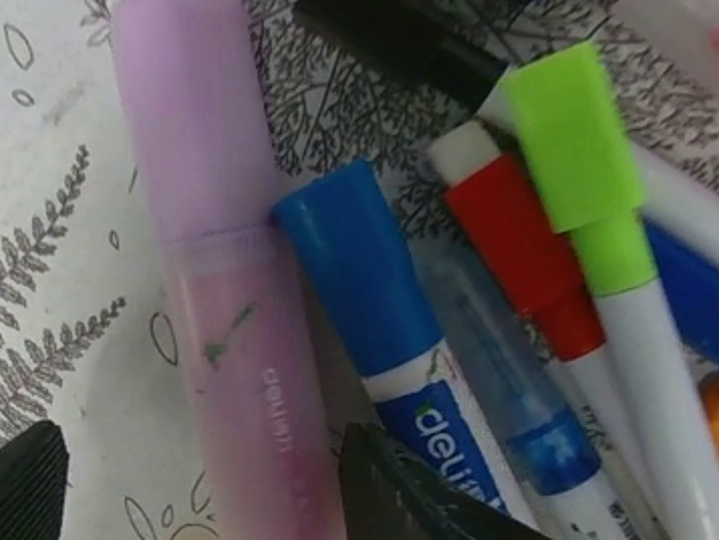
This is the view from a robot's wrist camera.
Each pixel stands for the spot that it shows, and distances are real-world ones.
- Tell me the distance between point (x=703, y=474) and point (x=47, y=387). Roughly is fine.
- 0.11 m
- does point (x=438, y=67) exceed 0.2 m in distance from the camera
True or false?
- False
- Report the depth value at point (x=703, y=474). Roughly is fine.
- 0.14 m
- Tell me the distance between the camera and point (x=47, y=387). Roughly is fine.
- 0.16 m
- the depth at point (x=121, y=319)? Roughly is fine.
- 0.16 m
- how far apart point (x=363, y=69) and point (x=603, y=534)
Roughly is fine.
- 0.09 m
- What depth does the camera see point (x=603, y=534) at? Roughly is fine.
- 0.14 m
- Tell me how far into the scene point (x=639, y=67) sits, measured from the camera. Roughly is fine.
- 0.15 m
